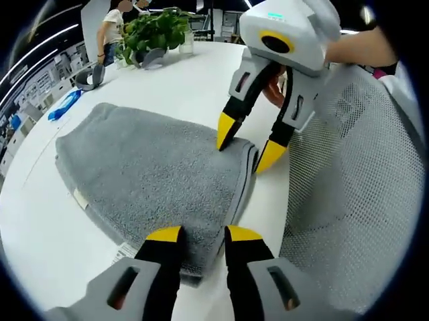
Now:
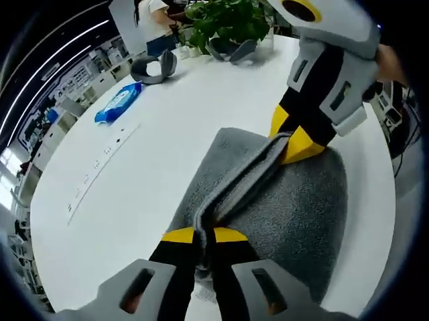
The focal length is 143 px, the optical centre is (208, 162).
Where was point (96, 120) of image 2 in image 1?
[48, 118]
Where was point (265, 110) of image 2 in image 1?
[136, 95]
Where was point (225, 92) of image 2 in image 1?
[121, 90]
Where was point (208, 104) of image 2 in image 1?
[107, 99]
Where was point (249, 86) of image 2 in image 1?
[139, 83]
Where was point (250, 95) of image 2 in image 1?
[134, 89]
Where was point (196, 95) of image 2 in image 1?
[105, 95]
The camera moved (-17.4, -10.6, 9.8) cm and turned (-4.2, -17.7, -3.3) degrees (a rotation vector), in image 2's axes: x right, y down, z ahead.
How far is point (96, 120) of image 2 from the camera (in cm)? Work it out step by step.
In image 1: (48, 118)
Lens distortion: too large to triangulate
Depth ≈ 33.5 cm
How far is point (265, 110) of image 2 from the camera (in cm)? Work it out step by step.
In image 1: (136, 95)
Lens distortion: too large to triangulate
Depth ≈ 22.4 cm
